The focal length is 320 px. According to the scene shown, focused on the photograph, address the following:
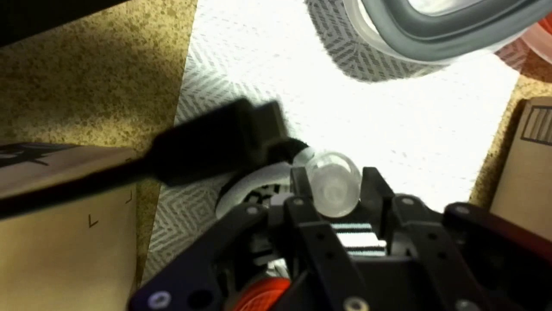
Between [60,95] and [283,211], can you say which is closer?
[283,211]

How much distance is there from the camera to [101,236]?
314 millimetres

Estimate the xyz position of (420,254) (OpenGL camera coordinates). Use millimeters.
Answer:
(41, -28, -91)

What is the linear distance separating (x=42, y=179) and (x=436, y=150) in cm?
38.3

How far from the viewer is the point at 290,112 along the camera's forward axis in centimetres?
36.1

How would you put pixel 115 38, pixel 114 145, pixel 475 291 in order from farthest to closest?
pixel 114 145 → pixel 115 38 → pixel 475 291

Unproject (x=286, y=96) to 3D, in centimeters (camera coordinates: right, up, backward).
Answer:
(1.0, 6.8, -35.7)

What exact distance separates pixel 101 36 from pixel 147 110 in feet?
0.302

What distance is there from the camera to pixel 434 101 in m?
0.357

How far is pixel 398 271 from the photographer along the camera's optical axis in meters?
0.092

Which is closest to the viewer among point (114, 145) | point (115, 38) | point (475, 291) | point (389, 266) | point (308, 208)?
point (475, 291)

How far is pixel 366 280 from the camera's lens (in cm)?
8.9

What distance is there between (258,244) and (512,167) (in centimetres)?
35.2

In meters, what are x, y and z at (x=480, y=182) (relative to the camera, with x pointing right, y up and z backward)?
(0.240, -0.031, -0.376)

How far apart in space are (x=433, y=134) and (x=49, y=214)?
381mm

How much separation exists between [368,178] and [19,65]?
0.406 metres

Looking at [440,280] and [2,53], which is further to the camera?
[2,53]

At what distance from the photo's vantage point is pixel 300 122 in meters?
0.363

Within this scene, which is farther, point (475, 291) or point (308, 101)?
point (308, 101)

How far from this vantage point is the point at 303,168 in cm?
16.4

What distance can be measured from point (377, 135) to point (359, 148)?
0.082 ft

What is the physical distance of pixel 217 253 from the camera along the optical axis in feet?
0.313

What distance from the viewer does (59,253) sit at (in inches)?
10.18
